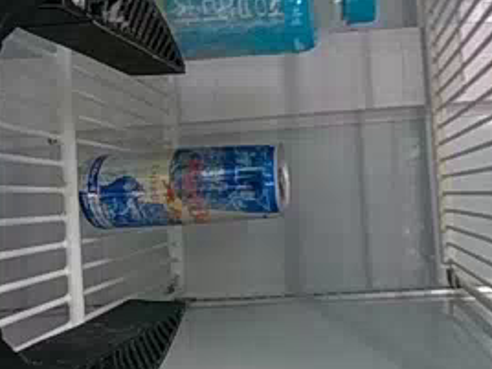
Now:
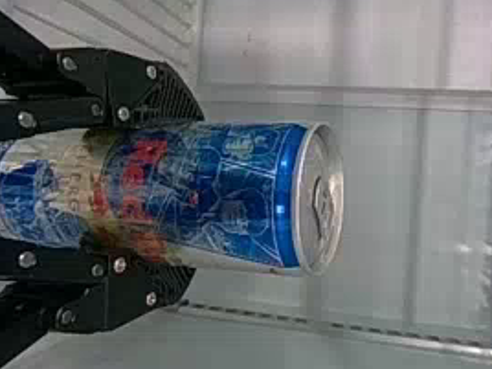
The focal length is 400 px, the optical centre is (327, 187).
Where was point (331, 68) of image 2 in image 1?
[285, 101]
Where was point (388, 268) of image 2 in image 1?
[349, 248]
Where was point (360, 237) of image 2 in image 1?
[325, 227]
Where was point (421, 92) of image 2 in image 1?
[355, 112]
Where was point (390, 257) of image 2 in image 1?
[349, 239]
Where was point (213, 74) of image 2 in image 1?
[191, 114]
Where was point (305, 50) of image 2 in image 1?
[263, 89]
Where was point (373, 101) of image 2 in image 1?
[320, 122]
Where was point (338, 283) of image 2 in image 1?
[313, 265]
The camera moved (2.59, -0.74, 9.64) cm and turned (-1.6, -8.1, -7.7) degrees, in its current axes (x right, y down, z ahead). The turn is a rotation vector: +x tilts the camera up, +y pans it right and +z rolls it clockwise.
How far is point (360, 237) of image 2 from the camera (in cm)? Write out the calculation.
In image 1: (325, 227)
Lens distortion: small
With the camera's turn undone = (325, 227) rotated by (1.6, 8.1, 7.7) degrees = (377, 219)
Parallax in y = 219 - 237 = -18 px
Pixels from centre = 219 - 187 = 32 px
Depth = (focal length × move down - pixels from centre × move ahead) / parallax = (400 × (-0.74) - 32 × 9.64) / (-18) = (-296 - 308.48) / (-18) = -604.48 / (-18) = 33.6 cm
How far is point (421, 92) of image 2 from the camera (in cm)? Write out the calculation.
In image 1: (355, 112)
Lens distortion: small
With the camera's turn undone = (355, 112) rotated by (1.6, 8.1, 7.7) degrees = (424, 107)
Parallax in y = 107 - 92 = 15 px
Pixels from centre = 107 - 187 = -80 px
Depth = (focal length × move down - pixels from centre × move ahead) / parallax = (400 × (-0.74) - (-80) × 9.64) / 15 = (-296 - (-771.2)) / 15 = 475.2 / 15 = 31.7 cm
